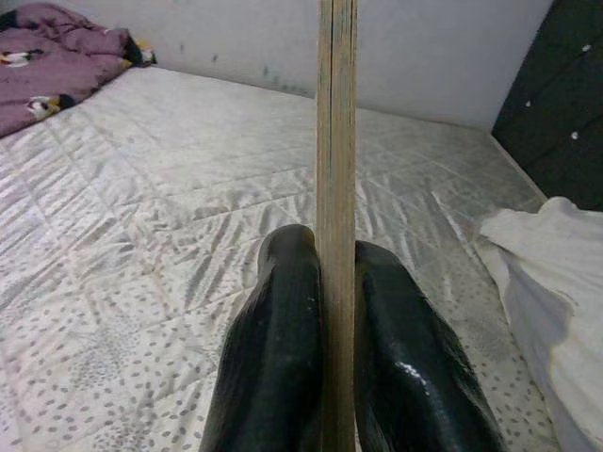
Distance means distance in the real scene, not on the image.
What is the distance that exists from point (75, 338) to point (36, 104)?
734 mm

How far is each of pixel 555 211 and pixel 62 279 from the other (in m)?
0.808

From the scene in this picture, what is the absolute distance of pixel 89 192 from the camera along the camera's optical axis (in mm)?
728

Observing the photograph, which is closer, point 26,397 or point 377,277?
point 377,277

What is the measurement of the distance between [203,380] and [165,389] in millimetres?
44

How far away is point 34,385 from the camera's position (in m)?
0.426

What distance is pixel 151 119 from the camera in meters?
1.039

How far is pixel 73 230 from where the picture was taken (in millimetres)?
637

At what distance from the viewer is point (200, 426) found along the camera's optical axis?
1.374 ft

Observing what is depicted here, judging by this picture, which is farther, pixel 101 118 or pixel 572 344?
pixel 101 118

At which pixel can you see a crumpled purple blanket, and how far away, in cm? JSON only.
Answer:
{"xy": [56, 47], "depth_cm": 123.7}

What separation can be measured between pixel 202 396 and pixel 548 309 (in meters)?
0.476

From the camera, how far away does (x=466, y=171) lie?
1.107 metres

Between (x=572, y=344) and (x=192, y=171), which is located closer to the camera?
(x=572, y=344)

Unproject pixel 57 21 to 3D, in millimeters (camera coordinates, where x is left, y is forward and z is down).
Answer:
(839, 1302, -696)

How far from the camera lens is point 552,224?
653mm

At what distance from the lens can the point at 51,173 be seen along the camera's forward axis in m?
0.756

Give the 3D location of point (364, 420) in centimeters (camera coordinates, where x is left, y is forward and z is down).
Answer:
(-1.0, 6.8, 3.5)
